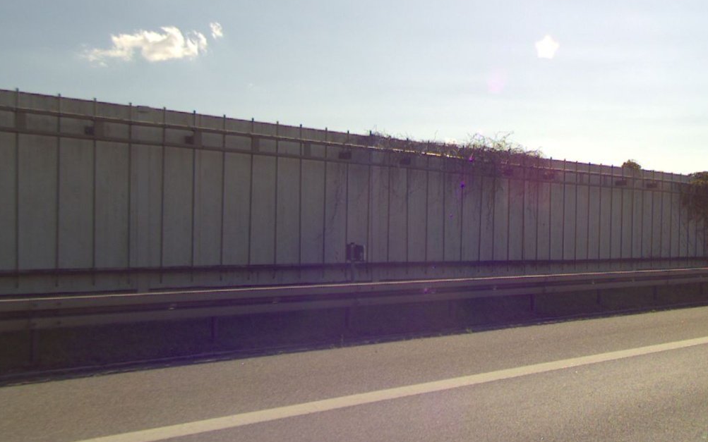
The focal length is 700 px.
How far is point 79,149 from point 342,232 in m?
4.26

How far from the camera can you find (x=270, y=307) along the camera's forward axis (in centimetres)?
904

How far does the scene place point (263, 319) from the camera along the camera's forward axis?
10.2 metres

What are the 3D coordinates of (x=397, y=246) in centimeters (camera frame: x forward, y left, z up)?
(1278, -81, -44)

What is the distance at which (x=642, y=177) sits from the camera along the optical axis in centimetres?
1669

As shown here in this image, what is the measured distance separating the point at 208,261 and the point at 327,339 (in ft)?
7.76

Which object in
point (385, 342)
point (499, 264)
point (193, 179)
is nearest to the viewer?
point (385, 342)

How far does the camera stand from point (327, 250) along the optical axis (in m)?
11.9

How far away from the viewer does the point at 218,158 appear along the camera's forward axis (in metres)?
10.9

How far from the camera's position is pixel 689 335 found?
988 centimetres

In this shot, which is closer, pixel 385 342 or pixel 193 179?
pixel 385 342

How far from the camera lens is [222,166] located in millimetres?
10972

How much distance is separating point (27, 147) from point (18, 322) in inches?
113

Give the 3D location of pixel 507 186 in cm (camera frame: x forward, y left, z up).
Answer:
(1441, -321, 70)

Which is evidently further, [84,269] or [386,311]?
[386,311]

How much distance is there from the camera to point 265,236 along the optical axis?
37.2ft

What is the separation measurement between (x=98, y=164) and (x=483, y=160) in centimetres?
699

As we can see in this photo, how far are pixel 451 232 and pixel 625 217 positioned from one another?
5699 mm

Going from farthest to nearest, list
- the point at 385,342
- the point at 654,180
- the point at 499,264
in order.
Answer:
the point at 654,180
the point at 499,264
the point at 385,342

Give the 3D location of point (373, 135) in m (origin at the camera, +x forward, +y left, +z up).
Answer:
(12.37, -0.37, 1.44)

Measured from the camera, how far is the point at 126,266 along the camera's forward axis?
33.3ft

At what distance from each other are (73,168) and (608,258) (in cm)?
1181

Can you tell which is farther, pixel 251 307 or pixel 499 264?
pixel 499 264
